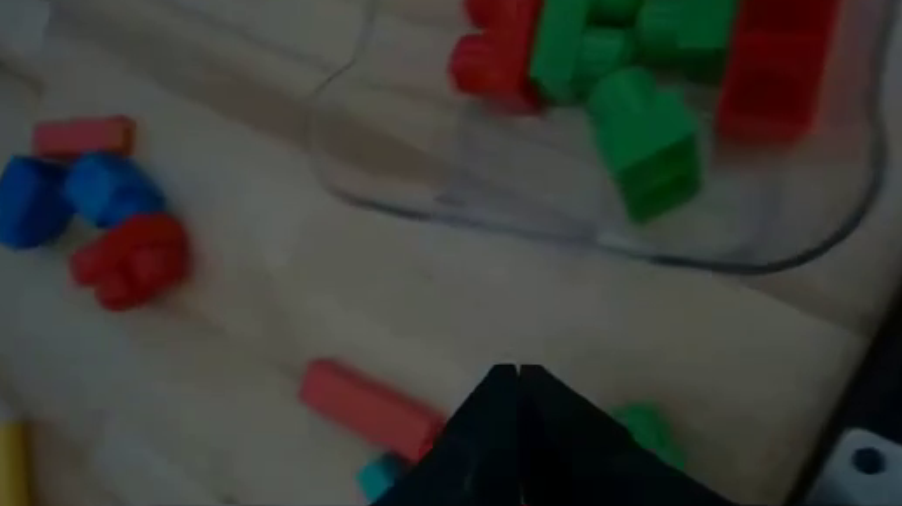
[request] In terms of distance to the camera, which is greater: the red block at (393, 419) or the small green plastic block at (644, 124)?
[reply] The red block.
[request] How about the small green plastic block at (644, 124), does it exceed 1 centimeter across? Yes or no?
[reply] Yes.
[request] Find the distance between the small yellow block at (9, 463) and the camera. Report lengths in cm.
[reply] Approx. 37.6 centimeters.
